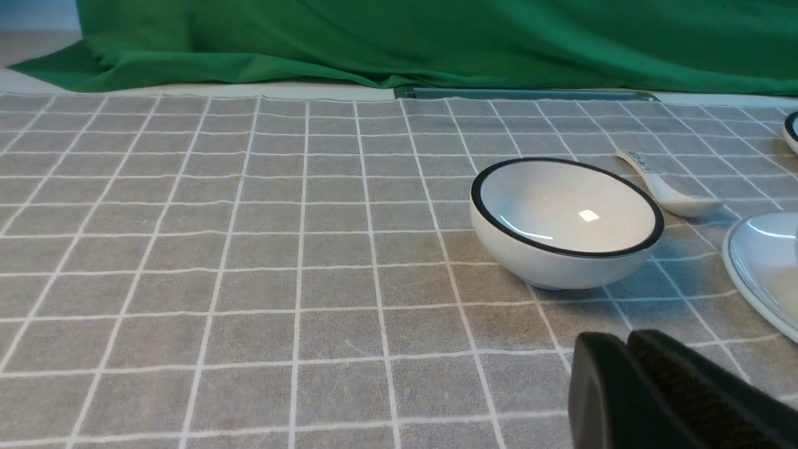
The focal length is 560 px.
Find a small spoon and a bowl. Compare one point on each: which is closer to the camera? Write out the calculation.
Small spoon: pixel (682, 204), depth ≈ 42.7 cm
Bowl: pixel (569, 225), depth ≈ 37.3 cm
Compare the depths: 37.3 < 42.7
Closer: bowl
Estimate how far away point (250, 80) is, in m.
0.593
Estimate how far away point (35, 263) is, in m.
0.345
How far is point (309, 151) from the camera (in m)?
0.488
